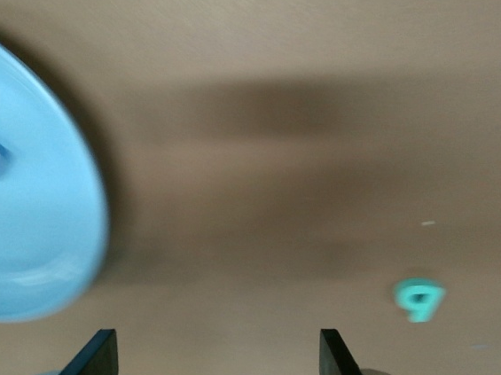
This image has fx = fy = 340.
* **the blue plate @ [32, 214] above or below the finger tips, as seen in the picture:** above
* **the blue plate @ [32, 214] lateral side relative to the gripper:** left
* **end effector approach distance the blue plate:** 2.3 inches
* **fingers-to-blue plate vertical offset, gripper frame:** up by 2.1 inches
